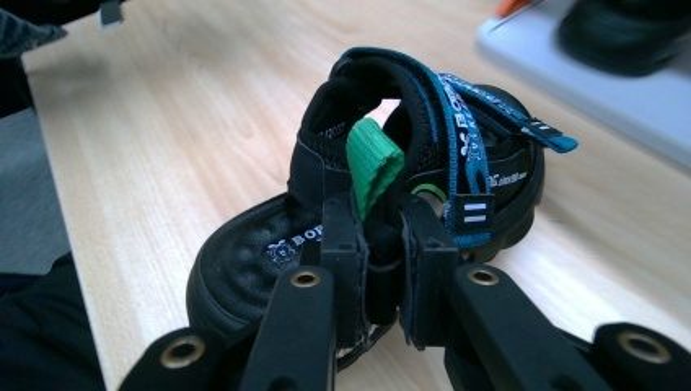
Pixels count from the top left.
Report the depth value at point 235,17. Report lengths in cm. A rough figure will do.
34cm.

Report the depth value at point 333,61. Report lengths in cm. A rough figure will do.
29cm.

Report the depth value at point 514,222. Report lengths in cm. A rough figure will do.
14cm.

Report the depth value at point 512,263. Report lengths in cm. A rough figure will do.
18cm.

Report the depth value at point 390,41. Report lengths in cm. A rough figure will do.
29cm.

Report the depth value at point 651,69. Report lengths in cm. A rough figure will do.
23cm.

